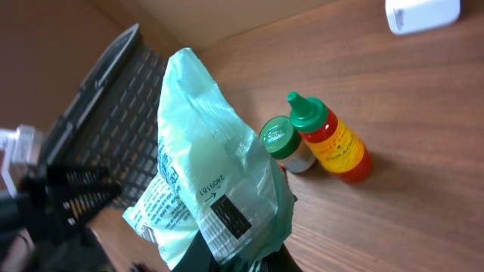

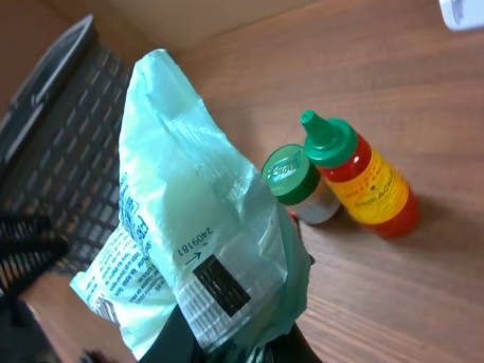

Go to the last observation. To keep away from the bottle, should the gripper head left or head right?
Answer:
left
